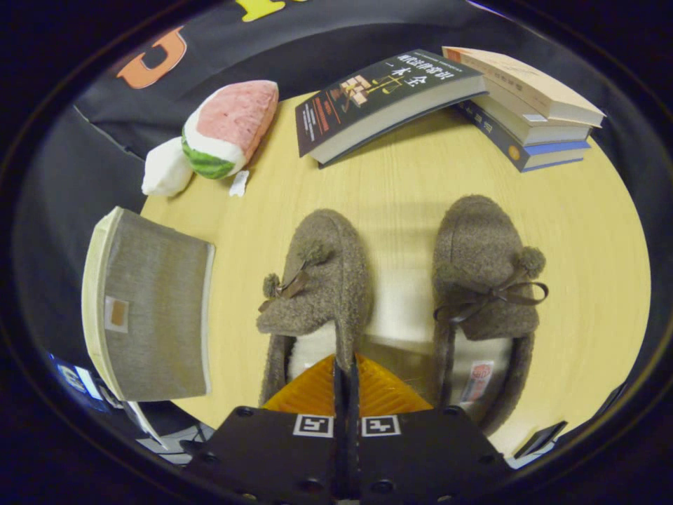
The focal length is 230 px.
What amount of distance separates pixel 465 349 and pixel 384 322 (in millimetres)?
87

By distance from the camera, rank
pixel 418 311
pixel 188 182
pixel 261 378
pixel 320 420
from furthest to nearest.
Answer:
pixel 188 182
pixel 261 378
pixel 418 311
pixel 320 420

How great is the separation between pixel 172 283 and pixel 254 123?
1.012 ft

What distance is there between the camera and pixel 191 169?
398mm

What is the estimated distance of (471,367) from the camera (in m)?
0.119

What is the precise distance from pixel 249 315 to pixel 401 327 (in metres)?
0.179

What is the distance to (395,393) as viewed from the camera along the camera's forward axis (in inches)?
3.40

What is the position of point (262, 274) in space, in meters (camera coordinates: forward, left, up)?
(0.267, 0.091, -0.031)

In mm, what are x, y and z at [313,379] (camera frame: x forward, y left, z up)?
(103, 14, -78)

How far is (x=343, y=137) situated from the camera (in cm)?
24.6

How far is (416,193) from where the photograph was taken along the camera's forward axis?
0.777 ft

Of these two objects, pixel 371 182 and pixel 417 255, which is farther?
pixel 371 182

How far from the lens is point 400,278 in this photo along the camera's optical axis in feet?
0.693

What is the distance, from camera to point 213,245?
0.316 m

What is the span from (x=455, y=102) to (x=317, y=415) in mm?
347

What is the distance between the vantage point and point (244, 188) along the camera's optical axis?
33.5cm

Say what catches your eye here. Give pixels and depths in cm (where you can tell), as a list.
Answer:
- watermelon-slice plush (228, 130): 26.9 cm
- dark book (383, 98): 20.6 cm
- wooden table (589, 232)

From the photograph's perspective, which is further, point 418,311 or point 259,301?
point 259,301
